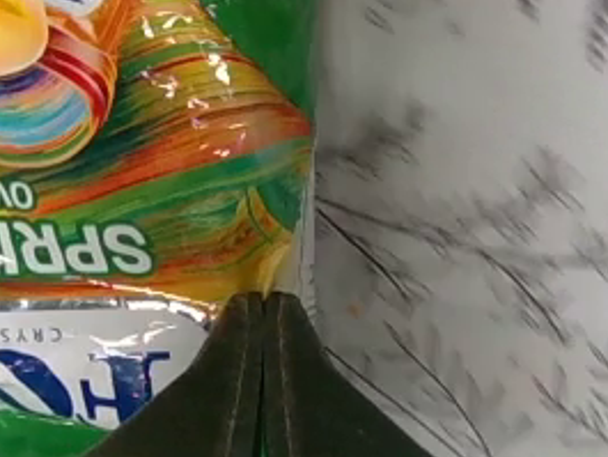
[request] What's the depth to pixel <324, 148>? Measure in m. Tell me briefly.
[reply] Close to 0.157 m.
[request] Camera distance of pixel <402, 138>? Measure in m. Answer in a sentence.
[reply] Its depth is about 0.153 m.
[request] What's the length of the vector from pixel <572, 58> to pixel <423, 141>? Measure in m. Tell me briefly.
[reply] ~0.027 m
